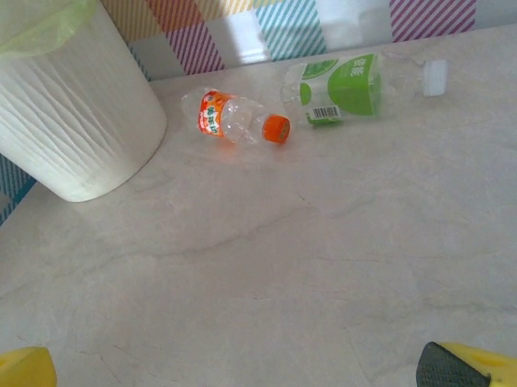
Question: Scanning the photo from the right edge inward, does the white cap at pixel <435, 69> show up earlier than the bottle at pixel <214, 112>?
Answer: yes

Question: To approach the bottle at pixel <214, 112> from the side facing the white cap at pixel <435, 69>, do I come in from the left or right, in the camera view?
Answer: right

